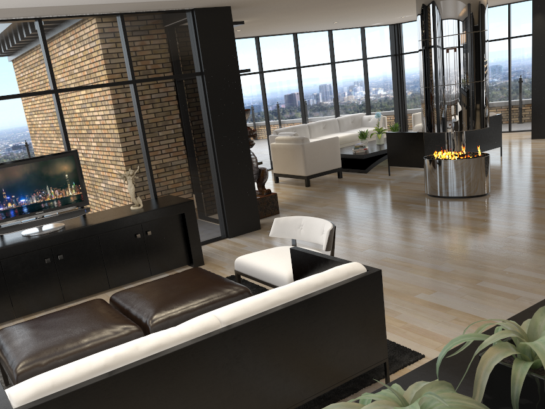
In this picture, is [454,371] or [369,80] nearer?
[454,371]

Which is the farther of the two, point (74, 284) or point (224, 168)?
point (224, 168)

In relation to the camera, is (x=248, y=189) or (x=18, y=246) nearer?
(x=18, y=246)

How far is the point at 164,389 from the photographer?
8.01 ft

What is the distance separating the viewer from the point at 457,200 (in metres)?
7.52

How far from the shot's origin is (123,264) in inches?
224

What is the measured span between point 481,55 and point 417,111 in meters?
7.07

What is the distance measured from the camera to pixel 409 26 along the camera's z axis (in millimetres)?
13789

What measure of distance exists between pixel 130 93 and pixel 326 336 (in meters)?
4.28

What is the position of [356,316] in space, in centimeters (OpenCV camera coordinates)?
(47, 62, 308)

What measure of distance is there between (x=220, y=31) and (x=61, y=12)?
6.13 feet

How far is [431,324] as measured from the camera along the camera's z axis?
4.05 metres

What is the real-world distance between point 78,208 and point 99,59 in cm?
164

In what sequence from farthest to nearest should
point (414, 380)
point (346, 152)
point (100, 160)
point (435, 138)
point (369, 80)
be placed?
point (369, 80)
point (346, 152)
point (435, 138)
point (100, 160)
point (414, 380)

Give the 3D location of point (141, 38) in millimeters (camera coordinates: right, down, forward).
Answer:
(-1448, -1819, 6308)

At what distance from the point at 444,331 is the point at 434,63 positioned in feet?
14.7

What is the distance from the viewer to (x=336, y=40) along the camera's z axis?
1297cm

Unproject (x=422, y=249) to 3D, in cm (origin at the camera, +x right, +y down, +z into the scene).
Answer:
(153, 46, 573)

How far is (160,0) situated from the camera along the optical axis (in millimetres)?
5716

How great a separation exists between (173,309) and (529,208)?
4.79 m

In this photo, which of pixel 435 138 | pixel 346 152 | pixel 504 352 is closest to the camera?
pixel 504 352

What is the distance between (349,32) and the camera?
1316 cm

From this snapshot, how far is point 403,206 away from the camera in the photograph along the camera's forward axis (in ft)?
24.9
